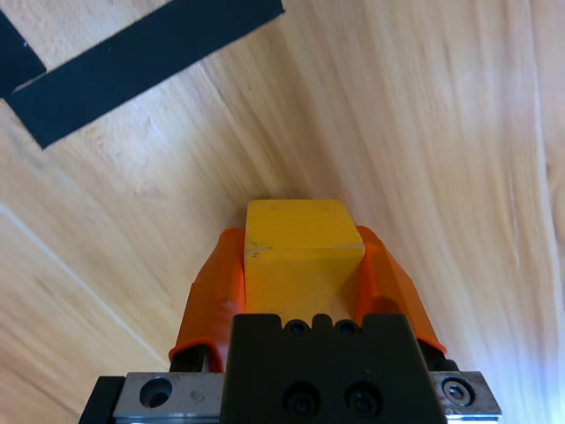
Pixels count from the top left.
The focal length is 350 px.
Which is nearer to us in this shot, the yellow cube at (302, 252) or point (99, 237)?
The yellow cube at (302, 252)
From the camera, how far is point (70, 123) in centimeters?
12.6 cm
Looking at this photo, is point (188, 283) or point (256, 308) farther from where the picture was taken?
Point (188, 283)
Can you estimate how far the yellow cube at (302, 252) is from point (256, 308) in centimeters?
2.8 cm
